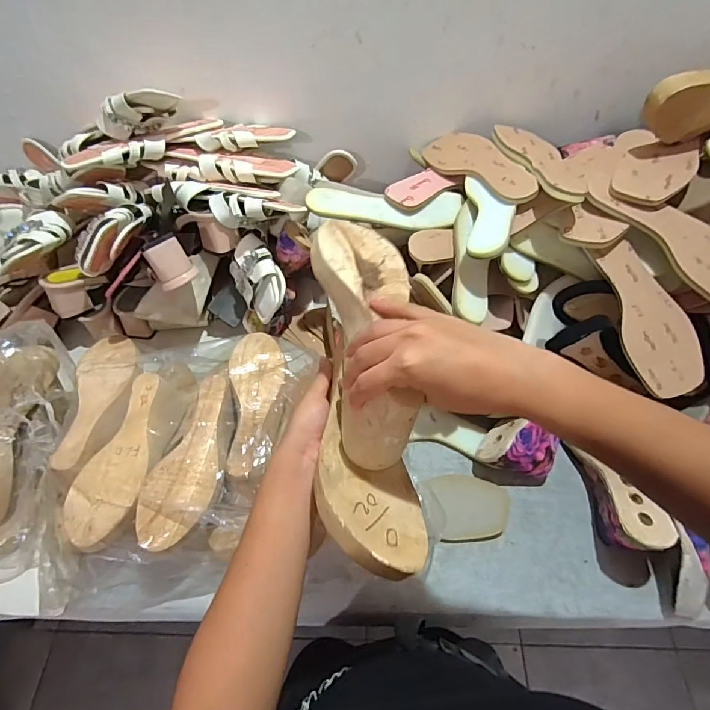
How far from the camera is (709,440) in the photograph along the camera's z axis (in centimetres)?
26.0

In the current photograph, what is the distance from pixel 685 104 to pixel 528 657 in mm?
1240

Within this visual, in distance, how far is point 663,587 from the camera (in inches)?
21.36

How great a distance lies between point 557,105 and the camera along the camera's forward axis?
700 mm

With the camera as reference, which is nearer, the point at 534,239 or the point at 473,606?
the point at 473,606

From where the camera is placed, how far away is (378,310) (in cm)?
34.8

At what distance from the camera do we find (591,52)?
641 mm

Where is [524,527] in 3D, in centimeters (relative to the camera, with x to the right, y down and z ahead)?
(22.6, 23.1, 58.3)

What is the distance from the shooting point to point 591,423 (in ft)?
0.885

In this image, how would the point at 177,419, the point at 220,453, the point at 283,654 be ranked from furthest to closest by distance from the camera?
the point at 177,419 → the point at 220,453 → the point at 283,654

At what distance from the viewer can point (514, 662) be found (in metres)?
1.116

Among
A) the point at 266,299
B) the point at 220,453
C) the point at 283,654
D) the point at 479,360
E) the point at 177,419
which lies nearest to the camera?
the point at 479,360

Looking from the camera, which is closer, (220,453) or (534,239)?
(220,453)

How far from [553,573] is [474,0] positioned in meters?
0.763

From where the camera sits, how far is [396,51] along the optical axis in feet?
2.121

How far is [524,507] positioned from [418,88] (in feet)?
2.119

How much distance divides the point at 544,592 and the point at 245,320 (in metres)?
0.565

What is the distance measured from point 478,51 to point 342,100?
0.704 feet

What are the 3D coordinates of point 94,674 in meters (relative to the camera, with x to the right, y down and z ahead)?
(-0.685, 0.842, 1.152)

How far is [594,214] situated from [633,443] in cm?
43.9

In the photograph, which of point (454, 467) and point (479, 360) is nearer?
point (479, 360)

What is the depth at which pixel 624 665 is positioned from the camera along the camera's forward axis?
1182mm

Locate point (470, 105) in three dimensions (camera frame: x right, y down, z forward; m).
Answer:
(0.182, -0.395, 0.692)
